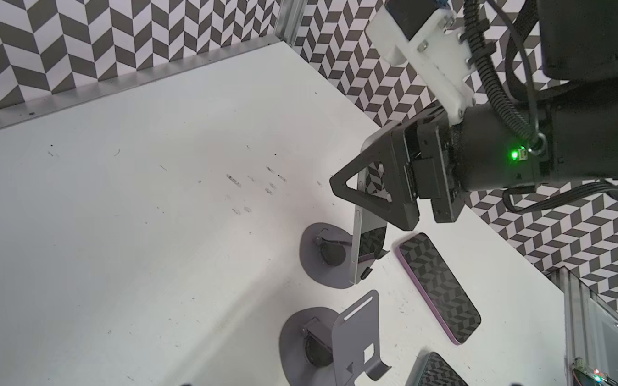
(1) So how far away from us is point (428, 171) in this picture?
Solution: 19.1 cm.
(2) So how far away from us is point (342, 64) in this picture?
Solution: 64.0 cm.
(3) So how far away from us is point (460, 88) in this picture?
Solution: 20.2 cm.
